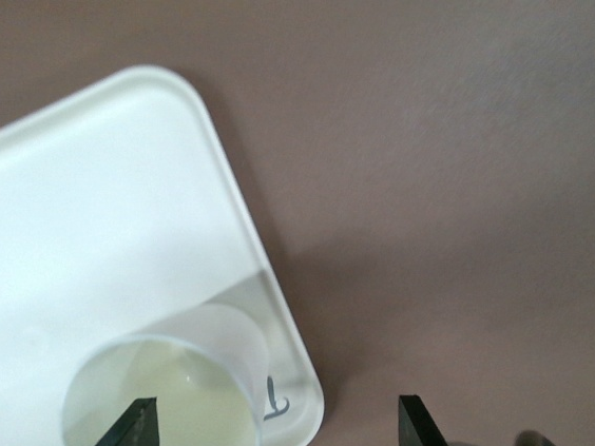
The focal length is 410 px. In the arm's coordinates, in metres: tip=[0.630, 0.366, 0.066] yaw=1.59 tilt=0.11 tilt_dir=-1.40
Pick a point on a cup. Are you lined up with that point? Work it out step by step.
Cup: pixel (222, 415)
Spot straight below the gripper: (295, 352)
Gap right in the image ≈ -0.035 m
Gap up in the image ≈ -0.026 m
Image right, in the arm's axes = (cos(yaw), sin(yaw)) = (cos(1.59), sin(1.59)) = (-0.019, 1.000)
Image up, in the arm's axes = (-sin(yaw), cos(yaw)) = (-1.000, -0.019)
Move = gap right × image right + gap up × image up = -0.035 × (-0.019, 1.000) + (-0.026) × (-1.000, -0.019) = (0.027, -0.035) m
Target = tip + move = (0.630, 0.366) + (0.027, -0.035) = (0.657, 0.331) m
Distance to move = √(0.027² + (-0.035)²) = 0.044 m
Lined up (within 0.02 m)? 0.044 ≥ 0.02, so no
